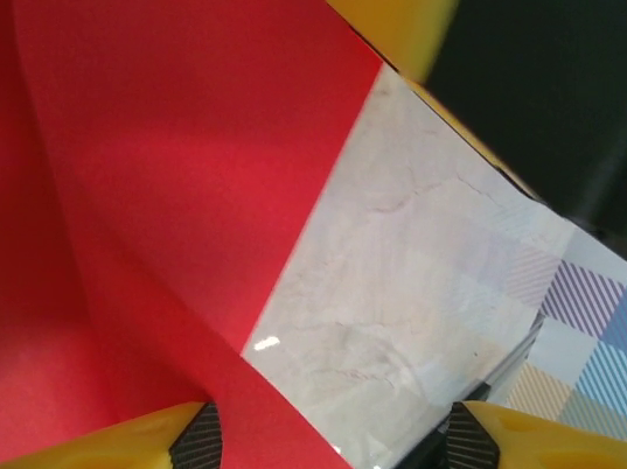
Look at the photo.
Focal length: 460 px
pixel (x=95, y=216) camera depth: 9.7 centimetres.
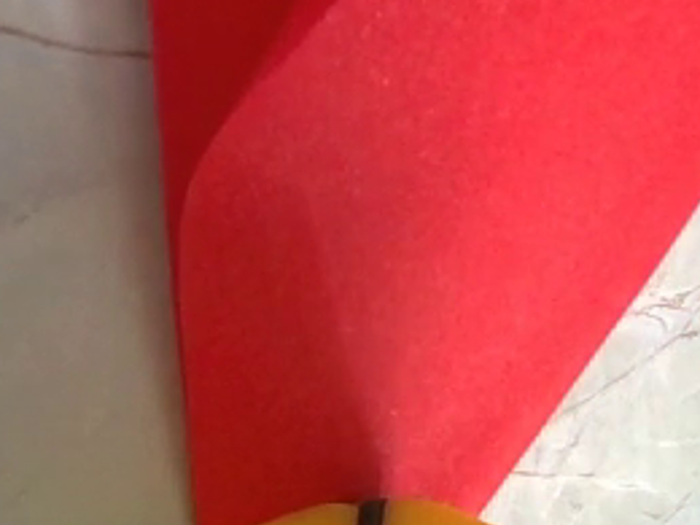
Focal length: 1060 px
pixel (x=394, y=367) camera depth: 8.6 centimetres.
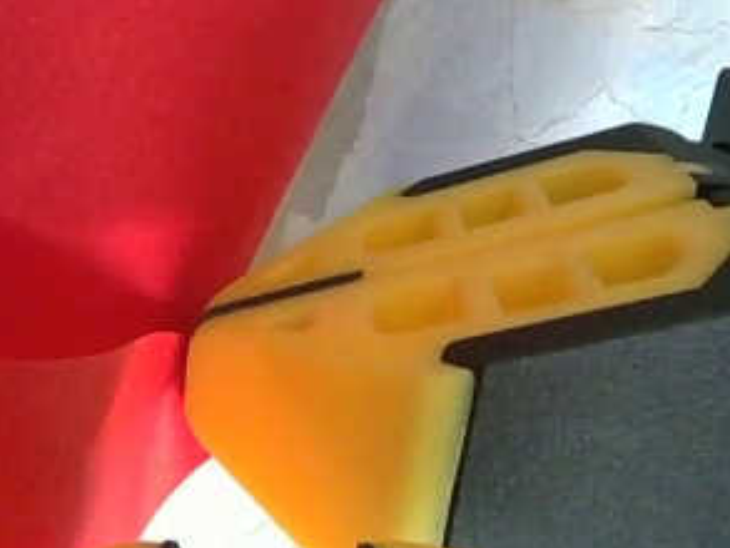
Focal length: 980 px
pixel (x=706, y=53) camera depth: 25.8 centimetres.
